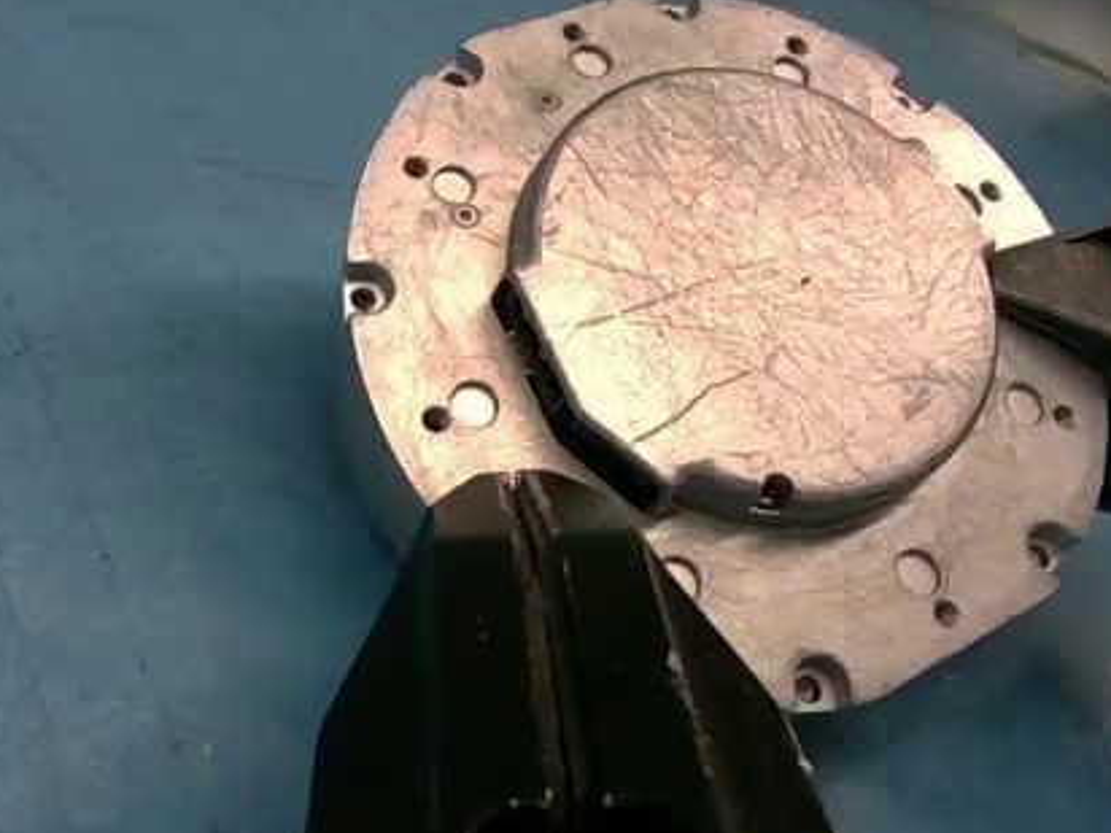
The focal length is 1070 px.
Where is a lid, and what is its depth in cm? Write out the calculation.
Position in the image: (751, 287)
Edge pixels: (362, 180), (1098, 487)
Span in pixels = sqrt((1098 - 362)^2 + (487 - 180)^2) = 797 px
Actual span ≈ 9.1 cm
Depth = focal length * actual span / span in pixels = 1070 * 9.1 / 797 = 12.2 cm
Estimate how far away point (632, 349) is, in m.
0.107
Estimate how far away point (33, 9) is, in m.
0.170
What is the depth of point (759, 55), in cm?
13.2
